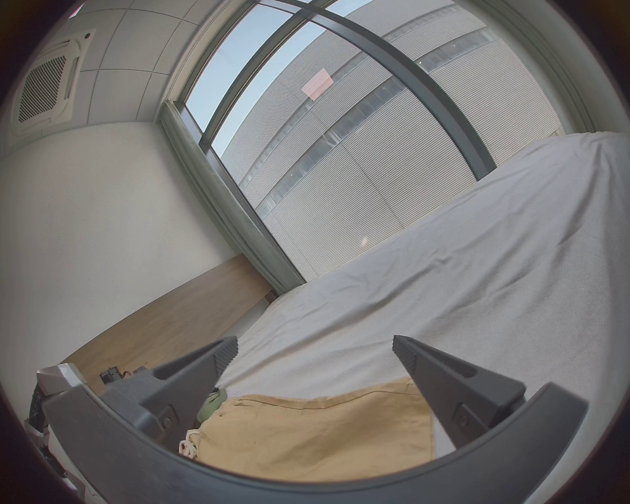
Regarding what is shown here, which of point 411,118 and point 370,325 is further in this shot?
point 411,118

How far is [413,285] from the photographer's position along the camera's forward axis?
13.42 inches

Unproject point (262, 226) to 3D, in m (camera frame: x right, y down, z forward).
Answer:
(-0.416, -0.206, 1.314)

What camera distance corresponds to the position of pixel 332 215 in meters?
1.085

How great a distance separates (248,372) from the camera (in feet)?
1.462

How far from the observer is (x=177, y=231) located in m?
1.081

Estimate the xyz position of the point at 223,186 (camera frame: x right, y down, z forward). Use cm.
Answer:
(-71.9, -51.5, 119.2)

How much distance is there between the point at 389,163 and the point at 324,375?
3.323 ft

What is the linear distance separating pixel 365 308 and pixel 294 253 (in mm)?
958

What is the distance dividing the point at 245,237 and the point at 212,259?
0.326 meters

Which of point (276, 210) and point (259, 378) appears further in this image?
point (276, 210)

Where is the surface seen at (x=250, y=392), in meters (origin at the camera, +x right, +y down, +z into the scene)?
(-0.163, 0.356, 0.341)

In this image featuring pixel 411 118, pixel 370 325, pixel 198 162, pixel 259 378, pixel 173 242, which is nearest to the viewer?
pixel 370 325

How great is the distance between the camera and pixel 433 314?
0.233 m

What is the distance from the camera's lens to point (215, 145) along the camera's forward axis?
1323 millimetres

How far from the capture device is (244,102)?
104.3cm

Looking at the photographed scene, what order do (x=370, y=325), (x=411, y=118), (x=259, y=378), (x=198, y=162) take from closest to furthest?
(x=370, y=325), (x=259, y=378), (x=411, y=118), (x=198, y=162)

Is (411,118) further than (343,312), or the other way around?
(411,118)

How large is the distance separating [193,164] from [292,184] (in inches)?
37.64

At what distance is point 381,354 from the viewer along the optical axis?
23.9 centimetres

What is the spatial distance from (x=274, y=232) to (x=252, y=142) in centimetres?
74.3

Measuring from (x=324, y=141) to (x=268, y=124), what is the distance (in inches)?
18.69

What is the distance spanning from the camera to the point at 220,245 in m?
1.324
